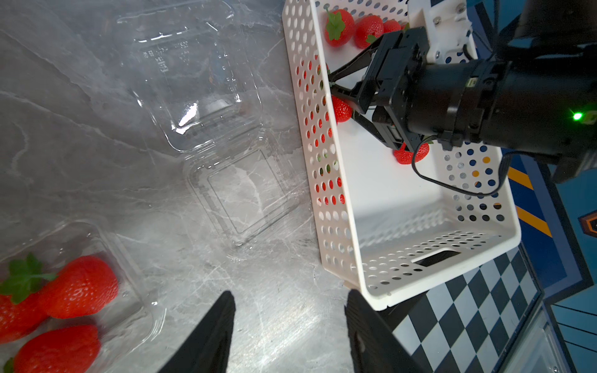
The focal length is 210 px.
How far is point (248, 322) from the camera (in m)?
0.212
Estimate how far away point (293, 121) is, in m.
0.261
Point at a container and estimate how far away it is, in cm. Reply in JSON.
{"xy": [129, 321], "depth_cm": 17.8}
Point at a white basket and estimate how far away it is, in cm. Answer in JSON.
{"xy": [388, 219], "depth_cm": 29.3}
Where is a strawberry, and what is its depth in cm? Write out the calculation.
Location: (339, 33)
Opposite edges: (325, 28), (354, 28)
Apparent size = 354 - 325 = 29 px
Actual size ~ 3.9 cm
Depth = focal length * actual size / apparent size = 210 * 3.9 / 29 = 28.2 cm
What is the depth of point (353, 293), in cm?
9.0
